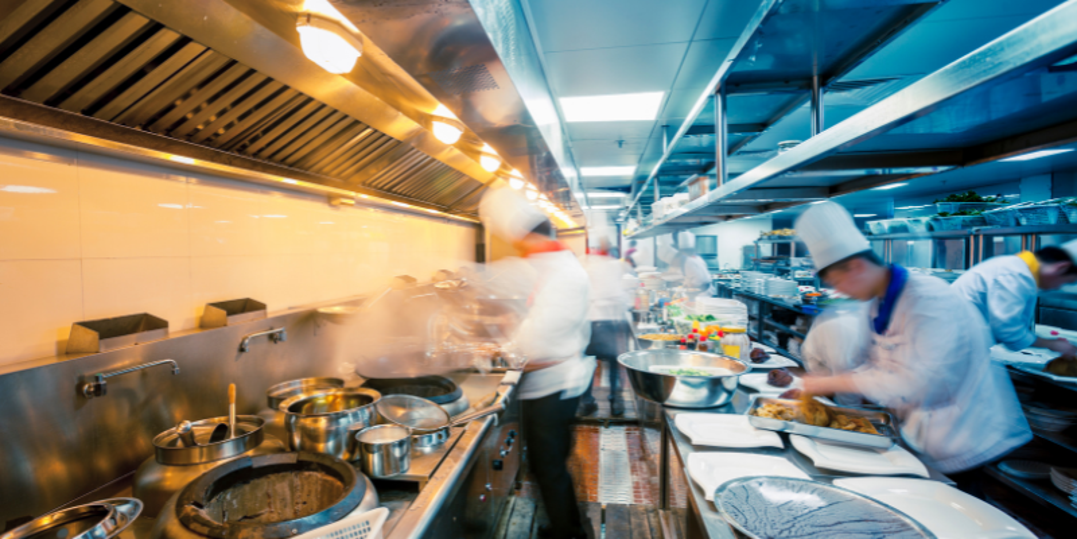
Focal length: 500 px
> The stainless steel bowl at (683, 383), length end to end?
(A) 0.13 meters
(B) 0.07 meters
(C) 0.41 meters
(D) 0.23 meters
C
> Which thing is bigger actually, the metal pipe at (720, 136) or the large stainless steel pot at (197, 457)?
(A) the metal pipe
(B) the large stainless steel pot
A
> Roughly how long would you say the white plate at (859, 458) is?
(A) 0.35 meters
(B) 0.72 meters
A
> Distance, the large stainless steel pot at (197, 457) to the white plate at (859, 458)?
(A) 0.38 meters
(B) 0.79 meters
(C) 0.18 meters
(D) 1.66 meters
D
